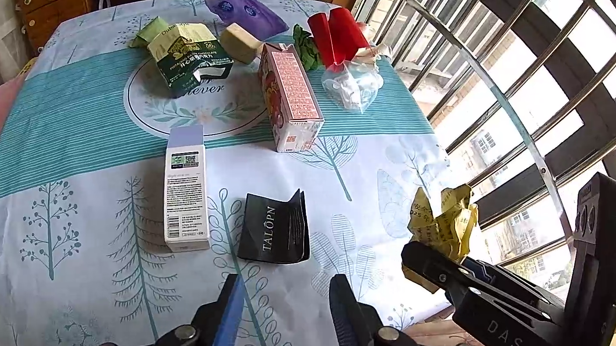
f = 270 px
Distance from camera: which is greater, the red wrapper at (337, 34) or the green wrapper at (185, 58)? Answer in a sentence.
I think the red wrapper.
I'd like to know the width of the black card at (275, 231). In inches, please. Answer in a sentence.
My estimate is 2.3 inches.
Which of the black card at (275, 231) or the white box at (186, 190) is the shorter distance from the camera? Answer in a sentence.
The white box sits closer.
How far is it from the white box at (186, 190) over to the green wrapper at (185, 58), in inches? Tell me briefly.
Best guess: 6.8 inches.
Pick the farther one: the purple bag at (240, 8) or the pink carton at (291, 93). Answer in a sentence.
The farther one is the purple bag.
